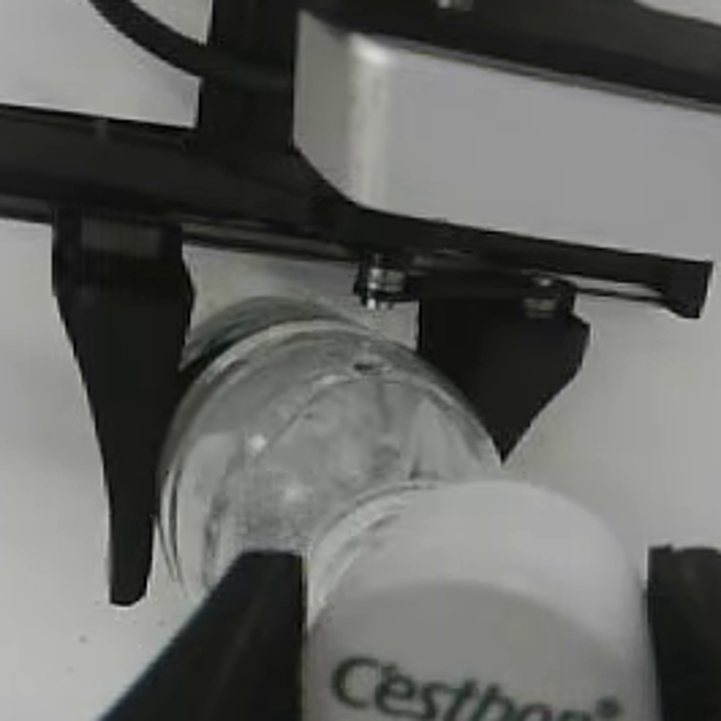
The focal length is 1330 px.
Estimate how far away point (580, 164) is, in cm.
18.1
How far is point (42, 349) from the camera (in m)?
0.308
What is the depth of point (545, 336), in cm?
26.5
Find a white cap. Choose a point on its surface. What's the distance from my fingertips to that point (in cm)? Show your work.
Where the fingertips would meet: at (480, 657), depth: about 12.1 cm
White cap: at (482, 719), depth: about 11.1 cm
Forward = object depth - fingertip depth = 11.1 - 12.1 = -1.0 cm
Right of the fingertips: about 0.0 cm
Down from the fingertips: about 0.3 cm
Total distance = sqrt(forward^2 + right^2 + down^2) = sqrt((-1.0)^2 + 0.0^2 + 0.3^2) = 1.0 cm
